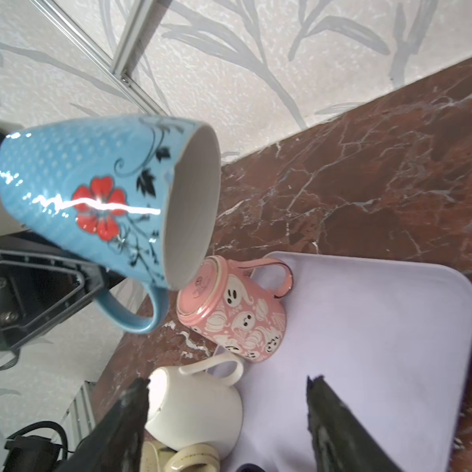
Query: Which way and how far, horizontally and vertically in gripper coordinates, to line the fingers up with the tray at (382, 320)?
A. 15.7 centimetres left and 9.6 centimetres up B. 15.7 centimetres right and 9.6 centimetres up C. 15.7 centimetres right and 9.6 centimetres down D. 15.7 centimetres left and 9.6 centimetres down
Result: C.
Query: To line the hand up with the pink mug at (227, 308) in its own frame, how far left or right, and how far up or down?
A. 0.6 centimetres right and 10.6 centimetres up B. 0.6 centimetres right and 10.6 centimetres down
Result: B.
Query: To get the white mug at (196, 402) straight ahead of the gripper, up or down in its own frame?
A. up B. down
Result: B.
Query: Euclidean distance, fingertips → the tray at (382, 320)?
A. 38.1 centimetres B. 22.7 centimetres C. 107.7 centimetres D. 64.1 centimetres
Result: B.
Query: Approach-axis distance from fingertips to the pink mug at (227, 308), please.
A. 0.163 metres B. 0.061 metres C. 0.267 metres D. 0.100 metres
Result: A.
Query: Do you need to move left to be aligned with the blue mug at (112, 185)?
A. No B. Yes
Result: B.
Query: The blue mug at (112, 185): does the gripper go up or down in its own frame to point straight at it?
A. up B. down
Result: A.
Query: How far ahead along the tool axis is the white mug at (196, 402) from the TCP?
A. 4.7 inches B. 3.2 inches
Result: A.
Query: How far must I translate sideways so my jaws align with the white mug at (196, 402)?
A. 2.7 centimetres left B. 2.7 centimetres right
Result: A.
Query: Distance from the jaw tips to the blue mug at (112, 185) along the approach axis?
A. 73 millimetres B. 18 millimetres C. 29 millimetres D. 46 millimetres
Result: D.
